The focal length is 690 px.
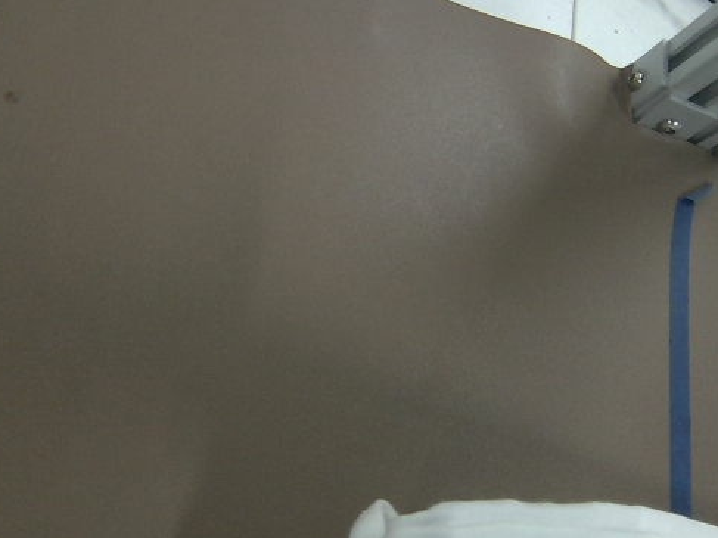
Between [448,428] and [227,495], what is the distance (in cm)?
8.1

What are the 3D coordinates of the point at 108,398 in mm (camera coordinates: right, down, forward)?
(-77, 40, 210)

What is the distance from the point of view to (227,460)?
21.6 centimetres

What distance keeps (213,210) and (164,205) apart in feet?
0.06

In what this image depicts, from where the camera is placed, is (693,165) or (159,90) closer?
(159,90)

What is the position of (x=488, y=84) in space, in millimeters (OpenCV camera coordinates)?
(57, -82, 304)

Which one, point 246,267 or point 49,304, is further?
point 246,267

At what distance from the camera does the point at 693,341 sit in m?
0.30

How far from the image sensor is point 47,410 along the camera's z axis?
7.99 inches

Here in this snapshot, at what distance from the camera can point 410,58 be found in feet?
0.96

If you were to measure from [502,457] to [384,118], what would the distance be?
0.454 ft

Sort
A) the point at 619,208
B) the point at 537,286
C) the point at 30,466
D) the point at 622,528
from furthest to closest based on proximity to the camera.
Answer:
1. the point at 619,208
2. the point at 537,286
3. the point at 622,528
4. the point at 30,466

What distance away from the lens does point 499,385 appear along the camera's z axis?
258mm

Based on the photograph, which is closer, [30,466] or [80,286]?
[30,466]

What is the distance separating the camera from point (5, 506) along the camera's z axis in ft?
0.63

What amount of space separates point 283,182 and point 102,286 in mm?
75

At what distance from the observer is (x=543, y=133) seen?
0.31 meters

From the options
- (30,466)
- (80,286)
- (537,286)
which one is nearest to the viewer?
(30,466)

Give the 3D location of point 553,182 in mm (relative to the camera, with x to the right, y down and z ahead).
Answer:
(84, -38, 299)

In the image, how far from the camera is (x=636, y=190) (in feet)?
1.03

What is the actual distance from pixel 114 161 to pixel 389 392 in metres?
0.13

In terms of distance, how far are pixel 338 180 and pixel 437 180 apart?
0.04 m

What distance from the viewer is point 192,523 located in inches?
8.15
